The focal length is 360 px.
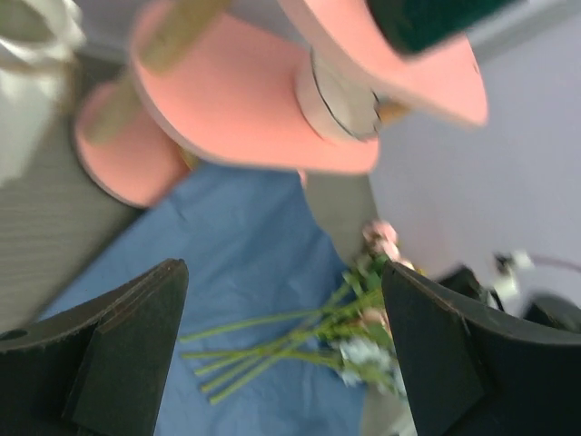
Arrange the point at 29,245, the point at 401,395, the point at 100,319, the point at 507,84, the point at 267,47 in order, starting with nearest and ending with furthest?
the point at 100,319 < the point at 29,245 < the point at 267,47 < the point at 401,395 < the point at 507,84

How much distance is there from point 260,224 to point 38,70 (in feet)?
1.24

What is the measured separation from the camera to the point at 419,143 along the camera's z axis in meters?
0.87

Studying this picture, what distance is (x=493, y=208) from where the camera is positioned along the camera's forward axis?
0.76 m

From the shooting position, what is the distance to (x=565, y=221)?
0.68 m

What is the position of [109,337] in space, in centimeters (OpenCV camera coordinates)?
(-4.3, 2.8, 8.4)

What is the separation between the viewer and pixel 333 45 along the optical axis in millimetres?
219

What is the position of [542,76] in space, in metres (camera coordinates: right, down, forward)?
(0.491, -0.280, 0.688)

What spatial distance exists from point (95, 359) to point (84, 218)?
402 millimetres

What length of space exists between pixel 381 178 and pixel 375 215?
0.12 m

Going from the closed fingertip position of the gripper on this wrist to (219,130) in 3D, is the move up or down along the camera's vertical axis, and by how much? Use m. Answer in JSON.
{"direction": "up", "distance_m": 0.106}

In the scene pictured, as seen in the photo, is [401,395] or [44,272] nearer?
[44,272]

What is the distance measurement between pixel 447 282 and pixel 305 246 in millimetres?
274

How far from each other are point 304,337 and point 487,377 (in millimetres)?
564

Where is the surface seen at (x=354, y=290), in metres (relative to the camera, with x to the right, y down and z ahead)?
(0.125, 0.139, 0.706)

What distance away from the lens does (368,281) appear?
27.98 inches

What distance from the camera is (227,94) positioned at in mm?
368

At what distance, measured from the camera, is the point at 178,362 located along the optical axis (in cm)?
45.7

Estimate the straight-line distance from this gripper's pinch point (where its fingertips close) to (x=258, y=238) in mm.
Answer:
429

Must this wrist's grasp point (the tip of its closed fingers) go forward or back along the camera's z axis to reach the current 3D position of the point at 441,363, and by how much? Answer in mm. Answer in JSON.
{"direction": "back", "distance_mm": 59}

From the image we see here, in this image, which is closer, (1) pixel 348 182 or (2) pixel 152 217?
(2) pixel 152 217

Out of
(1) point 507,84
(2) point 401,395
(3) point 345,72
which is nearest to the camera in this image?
(3) point 345,72

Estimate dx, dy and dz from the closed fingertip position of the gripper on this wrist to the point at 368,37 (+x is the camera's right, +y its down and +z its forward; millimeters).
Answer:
(57, -146, 99)

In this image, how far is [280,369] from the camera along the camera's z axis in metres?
0.57

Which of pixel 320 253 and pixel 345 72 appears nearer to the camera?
pixel 345 72

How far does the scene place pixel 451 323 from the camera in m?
0.09

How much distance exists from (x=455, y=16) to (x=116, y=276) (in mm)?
415
